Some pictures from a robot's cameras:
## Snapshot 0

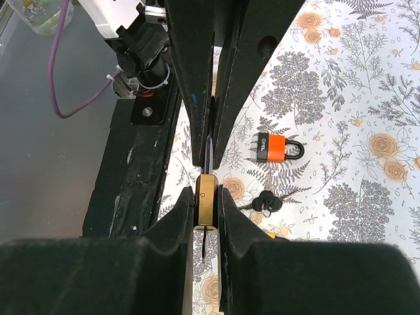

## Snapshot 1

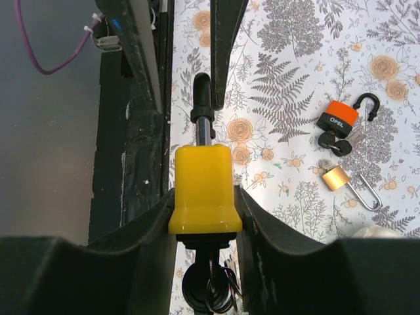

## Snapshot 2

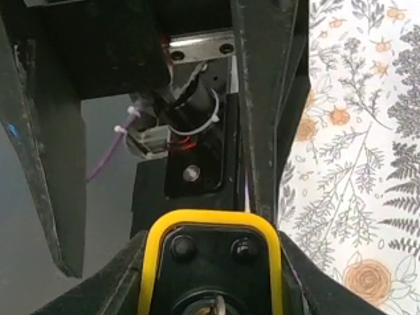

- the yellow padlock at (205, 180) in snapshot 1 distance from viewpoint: 0.10 m
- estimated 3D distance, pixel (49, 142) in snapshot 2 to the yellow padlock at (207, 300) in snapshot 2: 0.09 m
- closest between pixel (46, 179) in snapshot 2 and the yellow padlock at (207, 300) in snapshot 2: The yellow padlock at (207, 300) in snapshot 2
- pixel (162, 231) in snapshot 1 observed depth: 0.09 m
